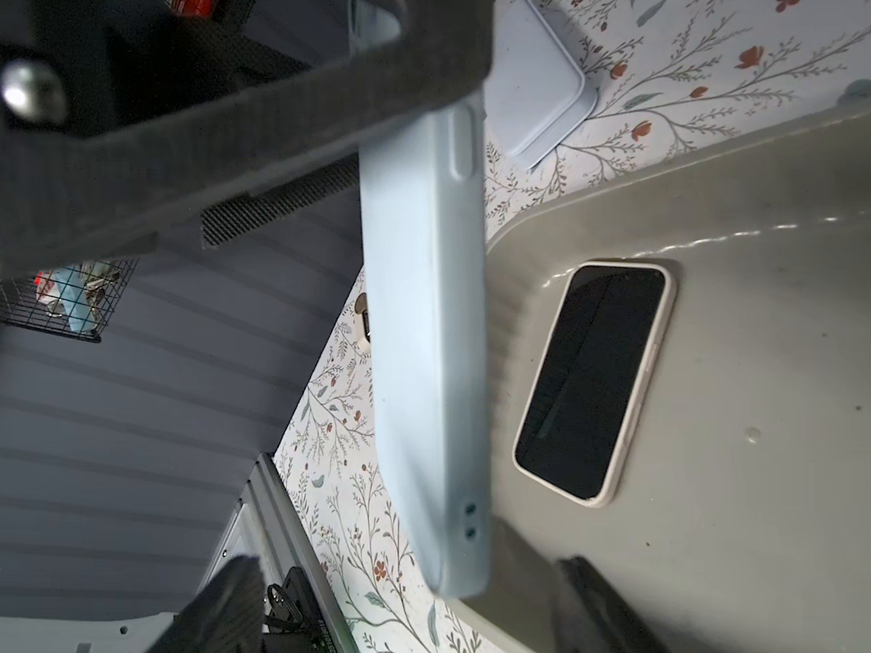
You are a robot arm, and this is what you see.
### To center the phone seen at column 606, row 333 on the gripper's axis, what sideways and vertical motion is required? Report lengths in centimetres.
Move 13.0 centimetres to the right and 6.0 centimetres down.

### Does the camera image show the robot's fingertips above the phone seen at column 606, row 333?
No.

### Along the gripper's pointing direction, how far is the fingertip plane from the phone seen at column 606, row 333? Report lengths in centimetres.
Approx. 21.3 centimetres.

